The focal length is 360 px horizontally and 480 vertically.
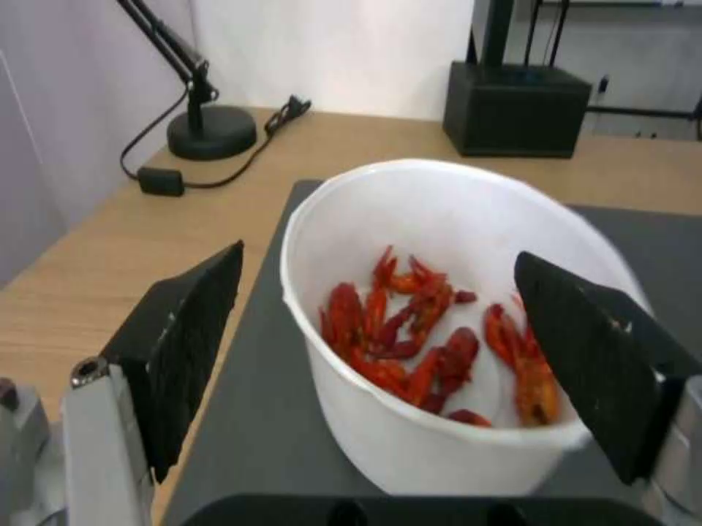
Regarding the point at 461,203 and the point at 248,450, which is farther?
the point at 461,203

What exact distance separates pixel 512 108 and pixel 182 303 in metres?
0.604

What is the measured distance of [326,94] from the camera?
0.741 metres

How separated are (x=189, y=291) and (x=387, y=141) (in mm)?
592

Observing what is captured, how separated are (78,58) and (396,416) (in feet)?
2.943

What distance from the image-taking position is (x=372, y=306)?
31.5 cm

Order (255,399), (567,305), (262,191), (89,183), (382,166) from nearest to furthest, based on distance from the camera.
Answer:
(567,305), (255,399), (382,166), (262,191), (89,183)

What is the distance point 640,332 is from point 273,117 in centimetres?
65.9

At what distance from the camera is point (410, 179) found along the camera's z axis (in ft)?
1.083

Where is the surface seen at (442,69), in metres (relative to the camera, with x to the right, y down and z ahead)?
(0.180, -0.288, 0.693)

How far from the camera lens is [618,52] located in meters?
2.703

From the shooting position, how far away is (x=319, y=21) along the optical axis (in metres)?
0.687

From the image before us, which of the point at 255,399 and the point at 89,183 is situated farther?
the point at 89,183

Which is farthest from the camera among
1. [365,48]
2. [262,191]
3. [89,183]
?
[89,183]

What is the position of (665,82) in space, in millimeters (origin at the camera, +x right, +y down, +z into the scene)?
(2462, -1067, 2739)

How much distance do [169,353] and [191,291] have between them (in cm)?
1.5

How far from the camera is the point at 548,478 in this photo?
243 millimetres

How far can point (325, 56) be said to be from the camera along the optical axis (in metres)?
0.711

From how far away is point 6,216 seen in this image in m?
0.729

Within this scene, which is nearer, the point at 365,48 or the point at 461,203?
the point at 461,203

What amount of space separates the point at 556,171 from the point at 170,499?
62.3cm

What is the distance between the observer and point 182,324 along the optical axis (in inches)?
3.46

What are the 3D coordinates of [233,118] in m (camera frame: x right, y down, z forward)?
(-0.207, -0.195, 0.630)
